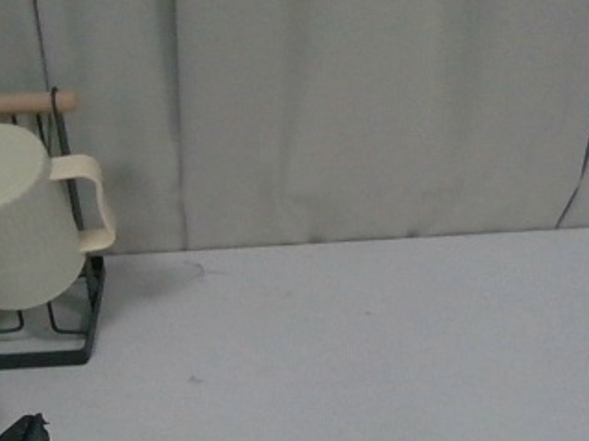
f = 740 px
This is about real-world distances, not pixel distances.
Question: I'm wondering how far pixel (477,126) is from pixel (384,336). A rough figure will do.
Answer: 19 centimeters

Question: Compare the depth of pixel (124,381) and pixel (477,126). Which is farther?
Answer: pixel (477,126)

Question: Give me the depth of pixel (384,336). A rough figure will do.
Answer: 54 centimeters

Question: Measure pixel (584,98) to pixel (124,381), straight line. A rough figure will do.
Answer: 41 centimeters

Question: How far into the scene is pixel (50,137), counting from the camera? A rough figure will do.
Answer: 50 centimeters

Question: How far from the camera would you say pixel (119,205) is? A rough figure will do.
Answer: 60 centimeters

